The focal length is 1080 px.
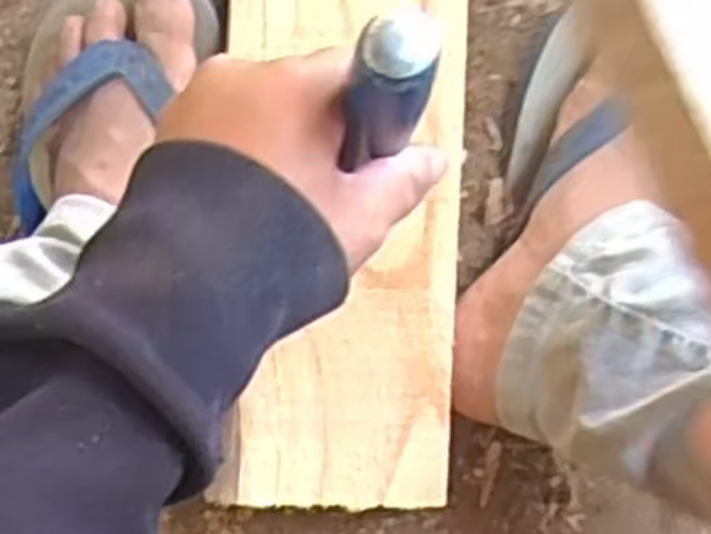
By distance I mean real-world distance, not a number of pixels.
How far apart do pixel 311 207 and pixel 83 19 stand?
25.5 cm

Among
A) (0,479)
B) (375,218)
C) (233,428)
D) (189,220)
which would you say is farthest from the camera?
(233,428)

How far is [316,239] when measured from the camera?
31.5 centimetres

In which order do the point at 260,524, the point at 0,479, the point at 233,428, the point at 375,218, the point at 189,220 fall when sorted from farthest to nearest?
the point at 260,524
the point at 233,428
the point at 375,218
the point at 189,220
the point at 0,479

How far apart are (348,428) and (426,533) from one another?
88 mm

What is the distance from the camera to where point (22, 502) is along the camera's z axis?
0.801 feet

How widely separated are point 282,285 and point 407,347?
22.4cm

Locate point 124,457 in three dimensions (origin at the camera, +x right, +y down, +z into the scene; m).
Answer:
(-0.057, 0.047, 0.265)

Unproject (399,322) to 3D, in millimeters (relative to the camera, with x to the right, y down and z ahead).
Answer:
(21, 26, 523)

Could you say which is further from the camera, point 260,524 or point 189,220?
point 260,524

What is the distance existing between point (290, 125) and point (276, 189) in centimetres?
2.0

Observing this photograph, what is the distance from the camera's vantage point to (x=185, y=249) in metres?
0.289

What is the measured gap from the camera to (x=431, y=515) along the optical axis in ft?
1.874

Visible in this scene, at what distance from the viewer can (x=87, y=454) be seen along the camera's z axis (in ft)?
0.844

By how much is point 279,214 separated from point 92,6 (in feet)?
0.845

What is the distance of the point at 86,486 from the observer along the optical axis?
255 mm

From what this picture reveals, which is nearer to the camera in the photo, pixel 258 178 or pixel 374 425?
pixel 258 178

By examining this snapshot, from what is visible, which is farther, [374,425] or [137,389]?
[374,425]

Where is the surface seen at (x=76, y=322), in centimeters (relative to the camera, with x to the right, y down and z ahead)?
(-6.9, 1.4, 26.4)

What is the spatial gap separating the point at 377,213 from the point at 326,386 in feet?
0.637

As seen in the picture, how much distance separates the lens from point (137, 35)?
510 millimetres

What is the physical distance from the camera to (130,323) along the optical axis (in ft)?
0.883

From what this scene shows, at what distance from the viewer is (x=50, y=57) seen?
0.534 meters
